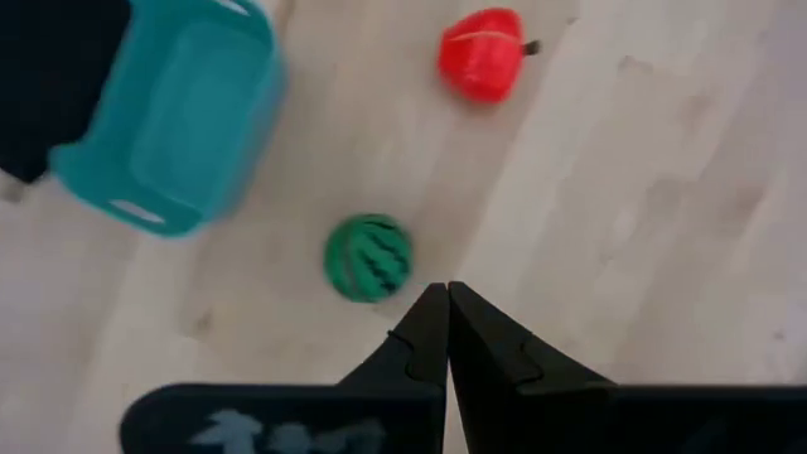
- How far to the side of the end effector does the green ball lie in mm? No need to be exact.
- 34 mm to the left.
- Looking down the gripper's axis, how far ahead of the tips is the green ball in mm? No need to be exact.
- 140 mm.
